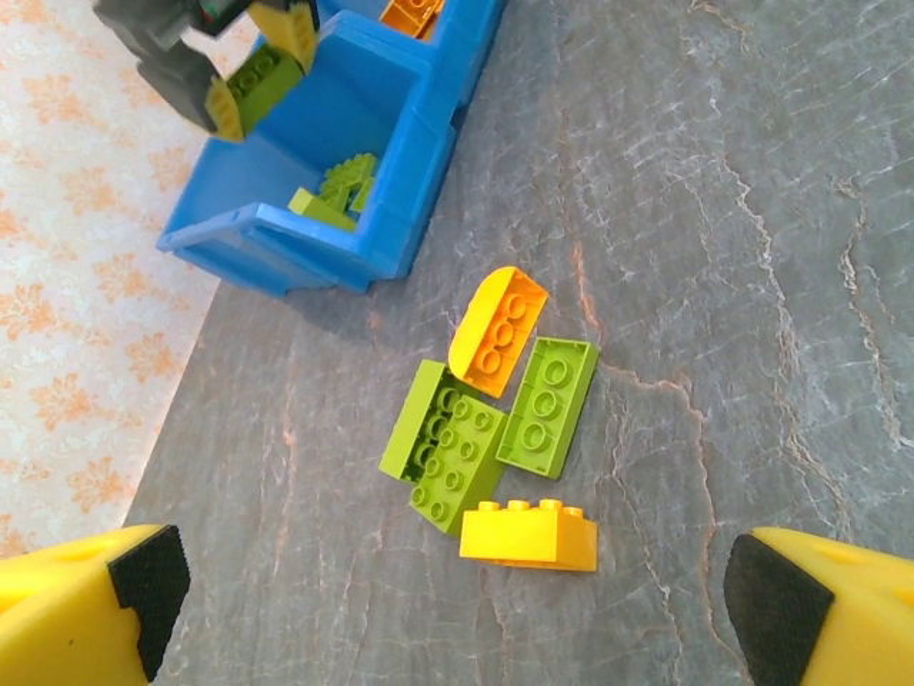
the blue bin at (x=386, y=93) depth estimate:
423 millimetres
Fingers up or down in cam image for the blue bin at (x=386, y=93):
Up
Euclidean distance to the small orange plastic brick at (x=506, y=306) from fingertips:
205 millimetres
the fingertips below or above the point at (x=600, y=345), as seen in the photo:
Below
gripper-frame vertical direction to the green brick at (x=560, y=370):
Down
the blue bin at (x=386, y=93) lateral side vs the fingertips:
Left
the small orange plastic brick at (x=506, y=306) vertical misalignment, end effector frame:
Down by 37 millimetres
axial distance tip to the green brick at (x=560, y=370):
167 millimetres
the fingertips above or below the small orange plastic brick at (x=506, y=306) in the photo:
Below
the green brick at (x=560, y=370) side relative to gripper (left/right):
Right
